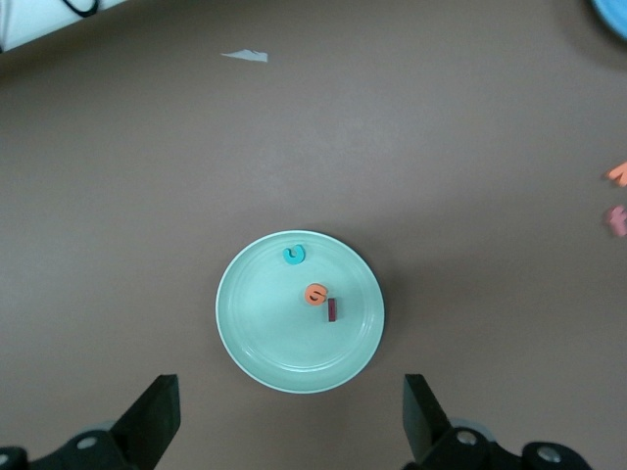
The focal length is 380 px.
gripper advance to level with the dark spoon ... not in frame
